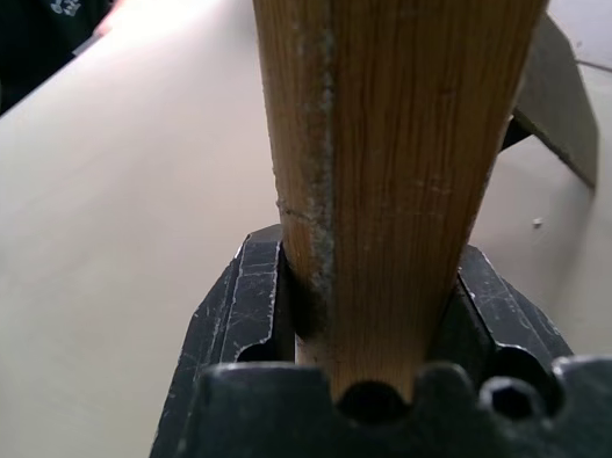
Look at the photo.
is the camera less than 0.034 m away from point 312,219
(Y/N)
N
is the camera less than 0.044 m away from point 452,194
(Y/N)
N
is the camera less than 0.14 m away from point 378,257
(Y/N)
Y
is the camera less than 0.03 m away from point 444,191
(Y/N)
N
is the camera less than 0.035 m away from point 373,286
(Y/N)
N
is the camera less than 0.094 m away from point 549,356
(Y/N)
Y
How much is the distance from point 549,356 to point 452,194 (metres)?
0.026 m
